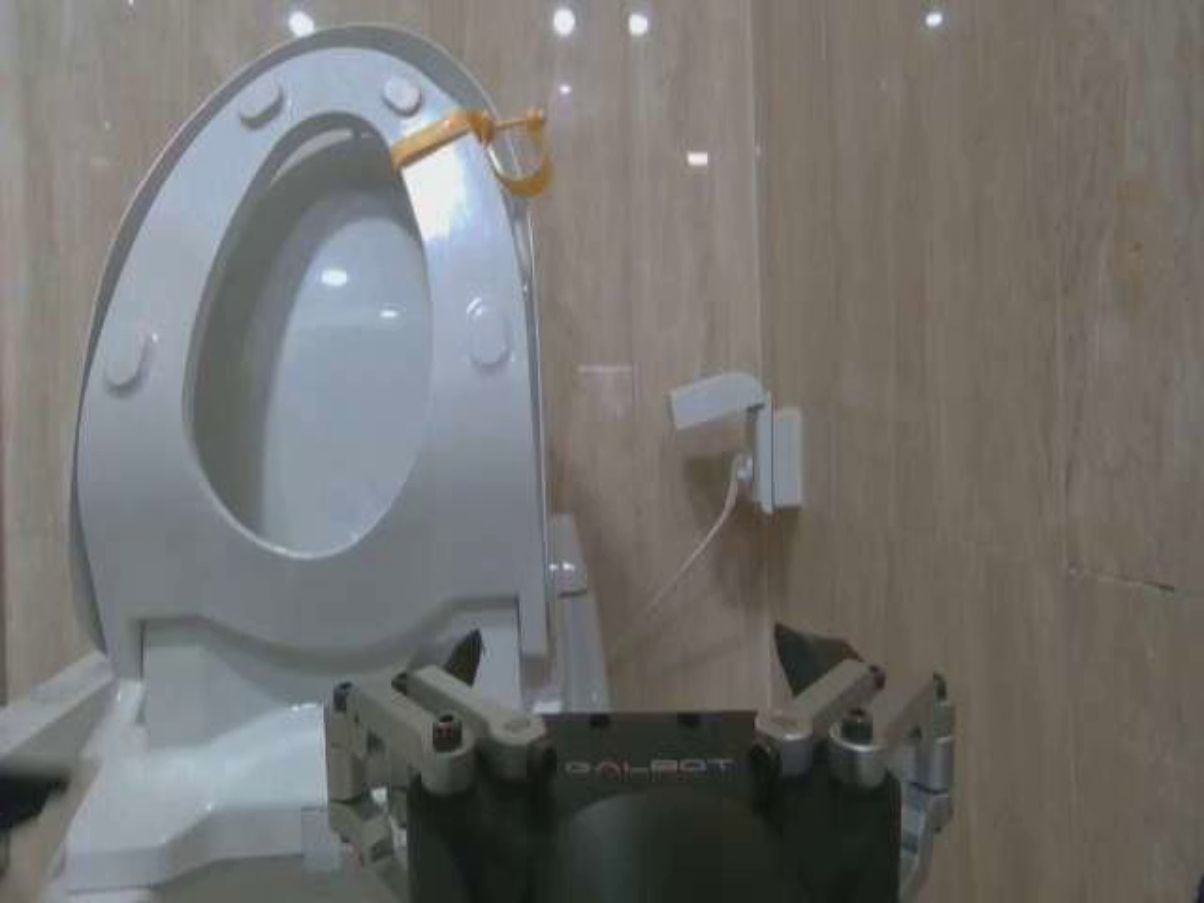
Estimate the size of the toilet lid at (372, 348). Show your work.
True size ≈ 36.2 cm
Opposite edges: (87, 361), (536, 341)
Apparent size = √((536 - 87)² + (361 - 341)²) = 449 px
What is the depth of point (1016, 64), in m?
0.350
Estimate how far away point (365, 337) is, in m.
0.566
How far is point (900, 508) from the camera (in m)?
0.490
